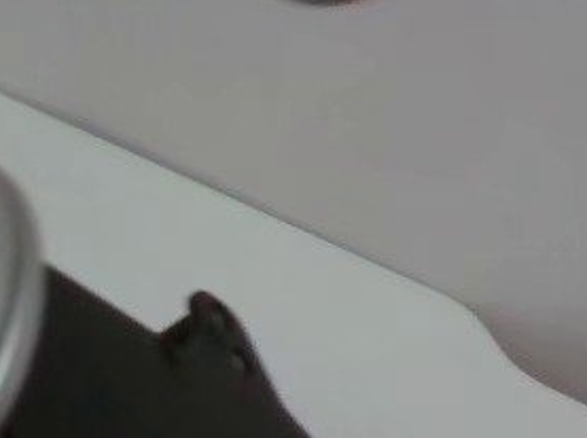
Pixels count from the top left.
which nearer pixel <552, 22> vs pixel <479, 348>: pixel <552, 22>
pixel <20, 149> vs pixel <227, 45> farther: pixel <20, 149>
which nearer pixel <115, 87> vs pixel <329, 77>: pixel <329, 77>
